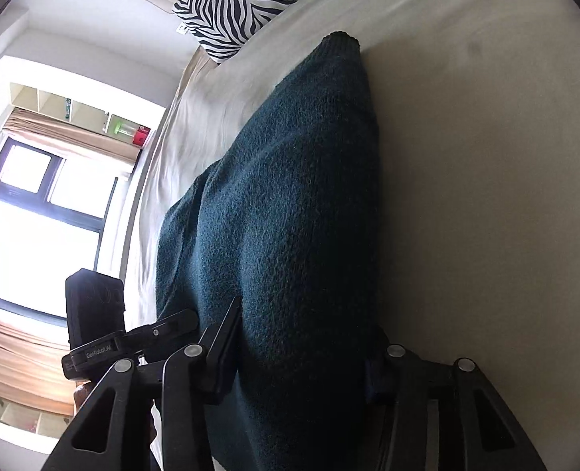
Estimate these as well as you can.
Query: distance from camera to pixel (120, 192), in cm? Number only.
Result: 215
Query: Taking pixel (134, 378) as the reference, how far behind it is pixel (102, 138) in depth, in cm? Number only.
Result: 176
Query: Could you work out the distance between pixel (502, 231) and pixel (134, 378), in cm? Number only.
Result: 18
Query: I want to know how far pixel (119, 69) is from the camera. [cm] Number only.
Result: 133
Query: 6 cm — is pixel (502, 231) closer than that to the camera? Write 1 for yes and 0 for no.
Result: 0
